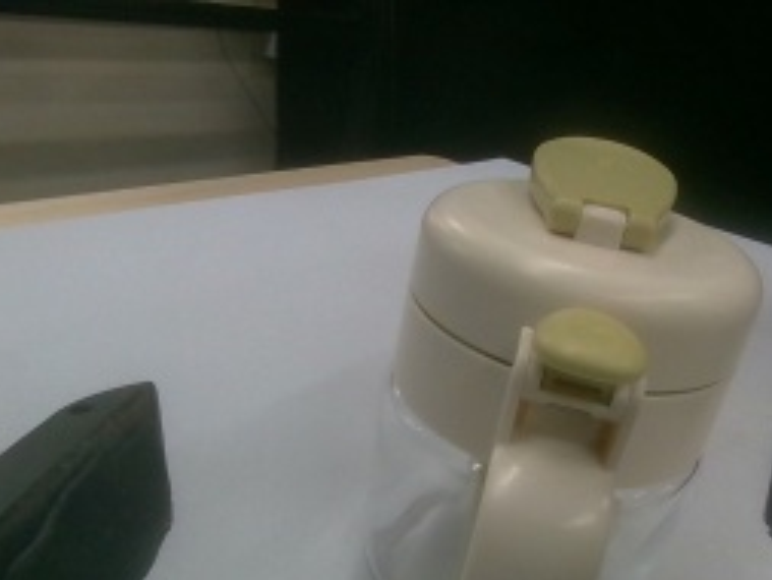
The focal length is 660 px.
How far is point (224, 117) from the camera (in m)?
1.743
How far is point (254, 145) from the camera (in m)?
1.861
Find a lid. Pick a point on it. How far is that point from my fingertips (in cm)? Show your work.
Where the fingertips would meet: pixel (459, 410), depth ≈ 11.4 cm
Lid: pixel (562, 239), depth ≈ 13.7 cm
Ahead = object depth - fingertip depth = 13.7 - 11.4 = 2.3 cm
Right of the fingertips ≈ 2.3 cm
Down from the fingertips ≈ -3.4 cm
Distance = sqrt(ahead^2 + right^2 + down^2) = sqrt(2.3^2 + 2.3^2 + (-3.4)^2) = 4.7 cm
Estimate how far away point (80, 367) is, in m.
0.277
